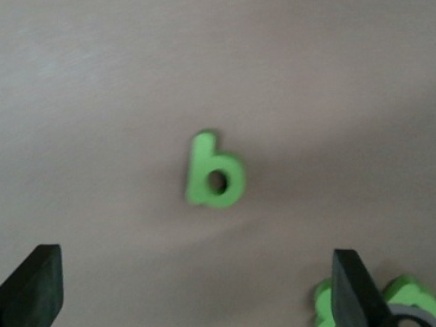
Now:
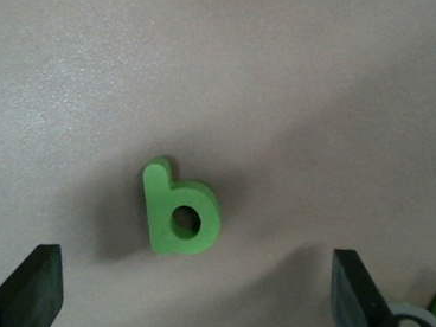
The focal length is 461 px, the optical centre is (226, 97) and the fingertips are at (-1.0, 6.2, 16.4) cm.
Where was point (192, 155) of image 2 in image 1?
[235, 133]
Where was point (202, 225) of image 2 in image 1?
[228, 187]
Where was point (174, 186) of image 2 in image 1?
[215, 154]
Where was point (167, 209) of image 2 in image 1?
[205, 169]
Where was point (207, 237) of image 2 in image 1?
[230, 197]
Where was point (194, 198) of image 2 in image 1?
[228, 166]
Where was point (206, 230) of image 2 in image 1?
[231, 192]
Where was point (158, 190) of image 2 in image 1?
[201, 154]
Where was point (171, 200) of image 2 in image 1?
[209, 164]
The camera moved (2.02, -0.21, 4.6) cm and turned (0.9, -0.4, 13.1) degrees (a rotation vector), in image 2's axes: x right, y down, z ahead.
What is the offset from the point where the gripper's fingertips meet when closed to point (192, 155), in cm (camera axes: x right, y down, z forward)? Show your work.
Match in image 1: (235, 133)
Lens distortion: small
Corrected for the turn = (235, 133) rotated by (-0.9, 0.4, -13.1) degrees = (247, 137)
Parallax in x = 247 - 192 = 55 px
Pixels from centre = 247 - 226 = 21 px
Depth = (focal length * move right - pixels from centre * move ahead) / parallax = (461 * 2.02 - 21 * 4.6) / 55 = (931.22 - 96.6) / 55 = 834.62 / 55 = 15.2 cm
Right of the camera = (x - centre x) * depth / focal length = (192 - 226) * 15.2 / 461 = -1.1 cm
Down from the camera = (y - centre y) * depth / focal length = (155 - 97) * 15.2 / 461 = 1.9 cm
From the fingertips = (right, down, depth) - fingertips = (-1.1, 1.9, 15.2) - (-1.0, 6.2, 16.4) = (-0.1, -4.3, -1.2) cm
Between the fingers? no
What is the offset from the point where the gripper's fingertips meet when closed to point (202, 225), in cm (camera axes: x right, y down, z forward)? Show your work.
Match in image 1: (228, 187)
Lens distortion: small
Corrected for the turn = (228, 187) rotated by (-0.9, 0.4, -13.1) degrees = (252, 191)
Parallax in x = 252 - 202 = 50 px
Pixels from centre = 252 - 226 = 26 px
Depth = (focal length * move right - pixels from centre * move ahead) / parallax = (461 * 2.02 - 26 * 4.6) / 50 = (931.22 - 119.6) / 50 = 811.62 / 50 = 16.2 cm
Right of the camera = (x - centre x) * depth / focal length = (202 - 226) * 16.2 / 461 = -0.8 cm
Down from the camera = (y - centre y) * depth / focal length = (225 - 97) * 16.2 / 461 = 4.5 cm
From the fingertips = (right, down, depth) - fingertips = (-0.8, 4.5, 16.2) - (-1.0, 6.2, 16.4) = (0.2, -1.7, -0.2) cm
Between the fingers? maybe
